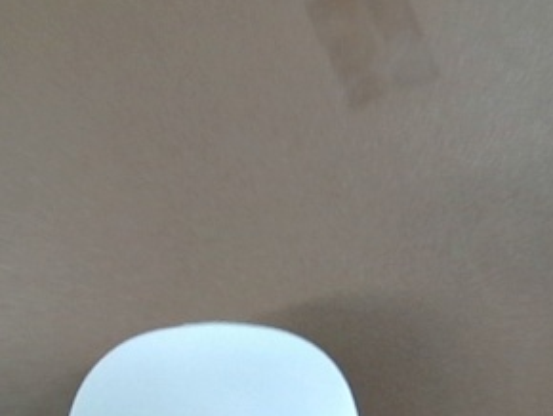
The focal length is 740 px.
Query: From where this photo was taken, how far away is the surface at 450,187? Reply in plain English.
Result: The camera is separated from the surface at 450,187 by 7.1 in.
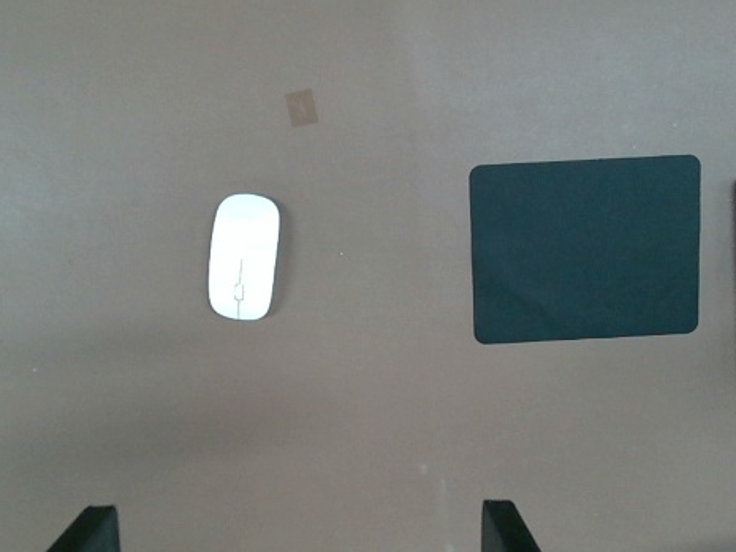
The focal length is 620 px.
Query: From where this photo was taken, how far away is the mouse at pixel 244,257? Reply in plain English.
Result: The camera is separated from the mouse at pixel 244,257 by 21.6 in.
